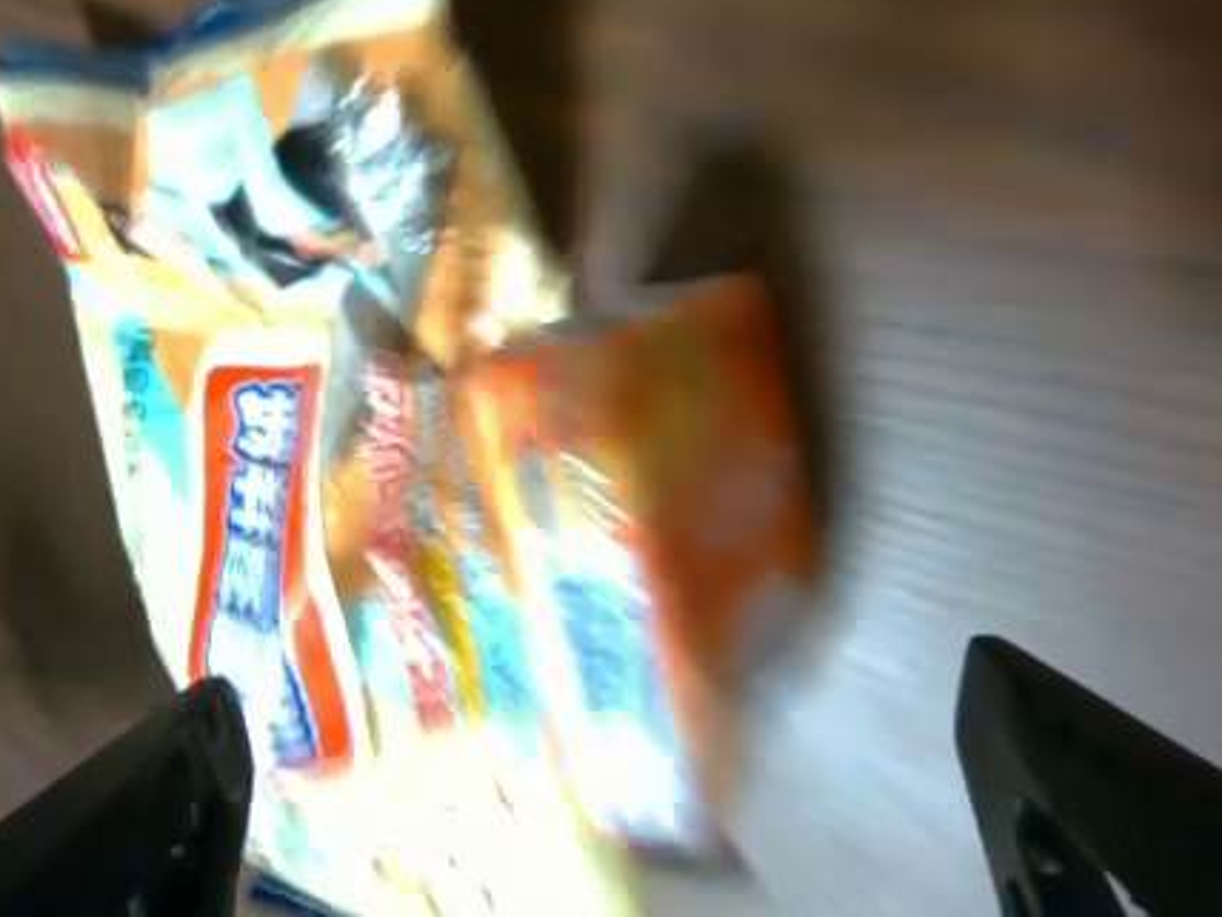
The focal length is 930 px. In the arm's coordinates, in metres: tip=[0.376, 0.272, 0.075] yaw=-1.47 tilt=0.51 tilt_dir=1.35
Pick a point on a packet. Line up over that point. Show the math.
Packet: pixel (629, 418)
Spot straight below the gripper: (698, 595)
Gap right in the image: about -0.009 m
Gap up in the image: about 0.025 m
Image right, in the arm's axes = (cos(yaw), sin(yaw)) = (cos(-1.47), sin(-1.47)) = (0.101, -0.995)
Image up, in the arm's axes = (-sin(yaw), cos(yaw)) = (0.995, 0.101)
Move = gap right * image right + gap up * image up = -0.009 * (0.101, -0.995) + 0.025 * (0.995, 0.101) = (0.024, 0.011) m
New position = tip + move = (0.376, 0.272) + (0.024, 0.011) = (0.400, 0.283) m
Length of the move = sqrt(0.024^2 + 0.011^2) = 0.026 m
Lined up to begin with (within 0.02 m)? 0.026 >= 0.02, so no
